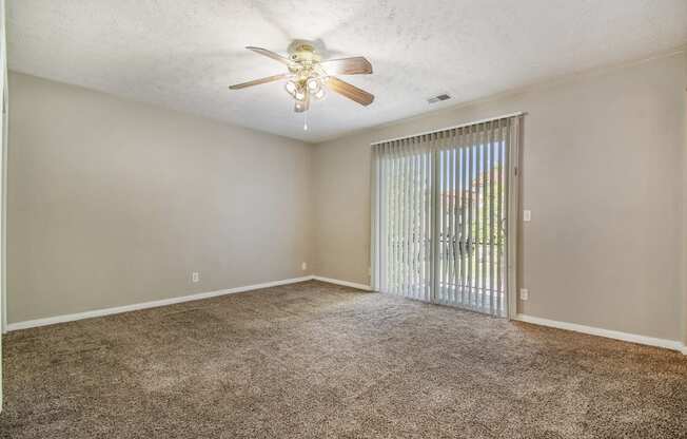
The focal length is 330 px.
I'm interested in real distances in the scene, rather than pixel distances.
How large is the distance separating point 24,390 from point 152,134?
121 inches

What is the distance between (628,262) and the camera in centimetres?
307

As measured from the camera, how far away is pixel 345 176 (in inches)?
224

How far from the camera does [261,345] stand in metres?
2.95

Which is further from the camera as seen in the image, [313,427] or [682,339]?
[682,339]

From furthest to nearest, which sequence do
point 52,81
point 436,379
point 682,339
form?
point 52,81, point 682,339, point 436,379

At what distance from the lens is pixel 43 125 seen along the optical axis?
348cm

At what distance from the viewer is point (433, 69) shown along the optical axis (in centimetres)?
323

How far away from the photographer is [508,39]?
8.82ft

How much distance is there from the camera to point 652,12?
233cm

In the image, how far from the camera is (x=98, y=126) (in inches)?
150

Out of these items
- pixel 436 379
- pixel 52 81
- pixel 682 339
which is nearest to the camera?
pixel 436 379

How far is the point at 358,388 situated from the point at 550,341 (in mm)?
2021

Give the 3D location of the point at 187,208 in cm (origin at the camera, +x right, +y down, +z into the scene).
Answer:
(-218, -15, 456)

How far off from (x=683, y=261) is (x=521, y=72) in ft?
7.22

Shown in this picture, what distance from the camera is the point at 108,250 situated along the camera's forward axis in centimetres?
388

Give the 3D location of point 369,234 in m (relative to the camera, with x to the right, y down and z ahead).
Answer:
(0.42, 0.25, 5.32)

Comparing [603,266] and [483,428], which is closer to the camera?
[483,428]

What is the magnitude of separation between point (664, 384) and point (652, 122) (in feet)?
7.28

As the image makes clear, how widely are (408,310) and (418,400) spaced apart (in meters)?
2.04

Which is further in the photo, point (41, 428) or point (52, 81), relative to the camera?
point (52, 81)

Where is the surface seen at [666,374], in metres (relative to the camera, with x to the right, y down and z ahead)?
(2.37, 1.13, 2.40)

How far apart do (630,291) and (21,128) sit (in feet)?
20.3
